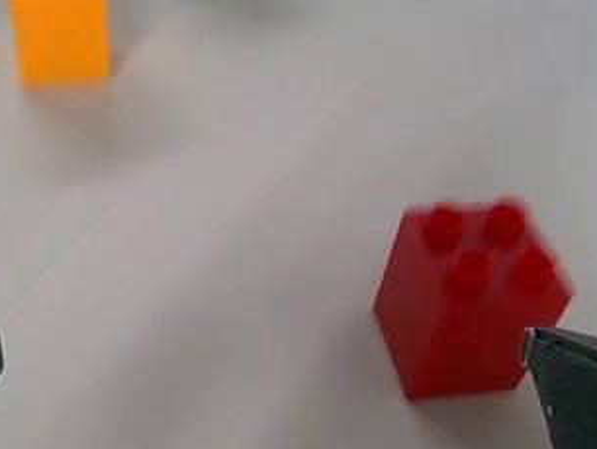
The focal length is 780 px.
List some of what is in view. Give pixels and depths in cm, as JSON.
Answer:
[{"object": "red cube", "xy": [468, 299], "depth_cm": 17.1}]

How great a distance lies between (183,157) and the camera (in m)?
0.247

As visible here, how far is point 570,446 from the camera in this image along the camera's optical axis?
0.095m

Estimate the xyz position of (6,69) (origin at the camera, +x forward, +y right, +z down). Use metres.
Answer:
(0.271, -0.103, -0.055)

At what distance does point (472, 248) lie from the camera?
0.589 ft

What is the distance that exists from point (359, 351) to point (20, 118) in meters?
0.137

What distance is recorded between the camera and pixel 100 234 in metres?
0.217

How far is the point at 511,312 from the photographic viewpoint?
0.174 meters

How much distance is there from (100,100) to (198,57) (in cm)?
4.4

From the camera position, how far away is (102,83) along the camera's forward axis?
0.272 metres

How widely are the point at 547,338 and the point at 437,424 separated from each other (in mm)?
86

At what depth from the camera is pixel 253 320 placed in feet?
0.657

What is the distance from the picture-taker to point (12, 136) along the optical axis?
24.6cm

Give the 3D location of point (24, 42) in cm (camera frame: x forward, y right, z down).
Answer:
(25.5, -9.1, -6.0)

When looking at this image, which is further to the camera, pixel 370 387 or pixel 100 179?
pixel 100 179

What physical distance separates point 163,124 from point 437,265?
0.119 m

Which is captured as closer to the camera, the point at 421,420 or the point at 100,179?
the point at 421,420
